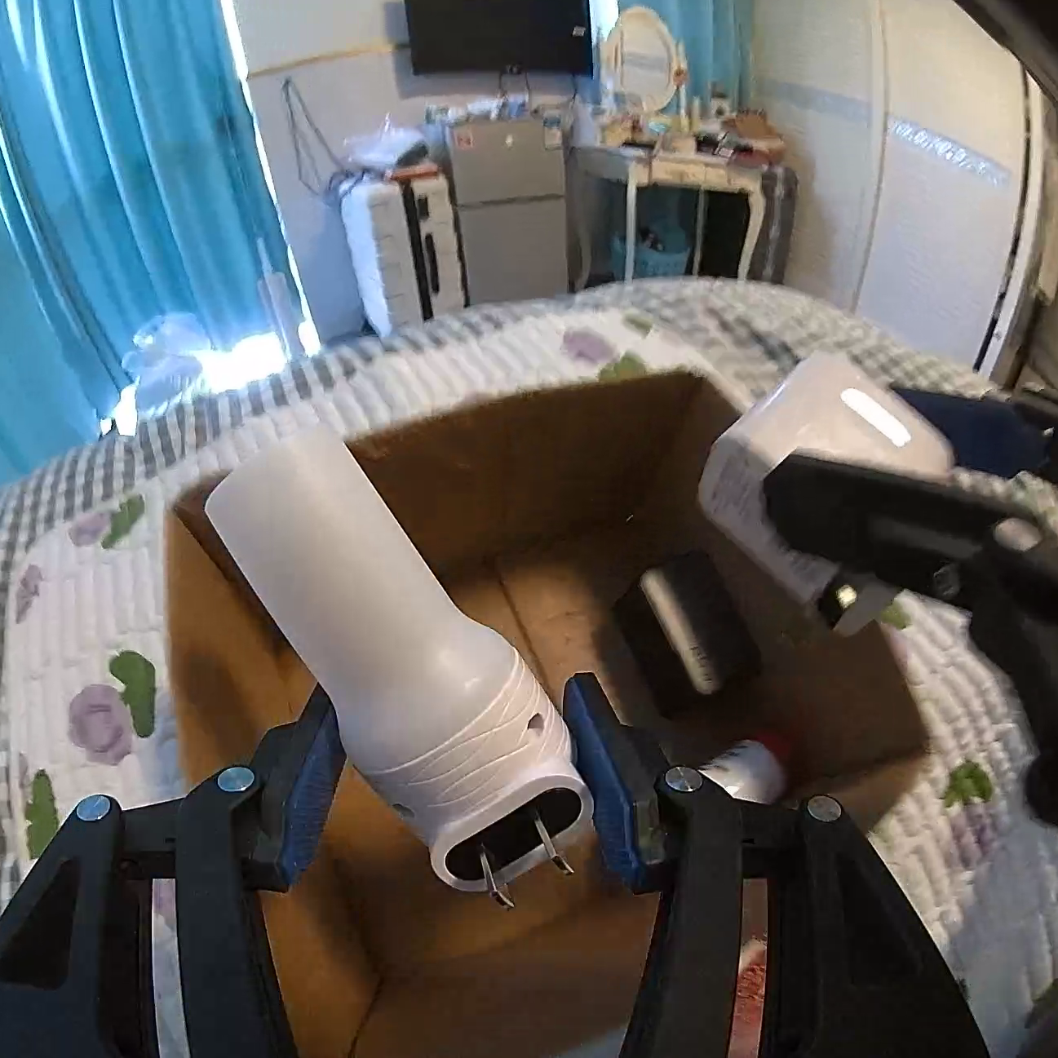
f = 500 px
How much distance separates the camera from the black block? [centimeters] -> 20.0 centimeters
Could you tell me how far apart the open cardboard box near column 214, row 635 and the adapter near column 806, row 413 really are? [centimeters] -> 17.6 centimeters
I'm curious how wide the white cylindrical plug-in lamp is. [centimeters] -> 3.1 centimeters
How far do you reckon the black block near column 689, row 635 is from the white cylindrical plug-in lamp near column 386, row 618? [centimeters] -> 16.2 centimeters
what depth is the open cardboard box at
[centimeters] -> 15.3 centimeters
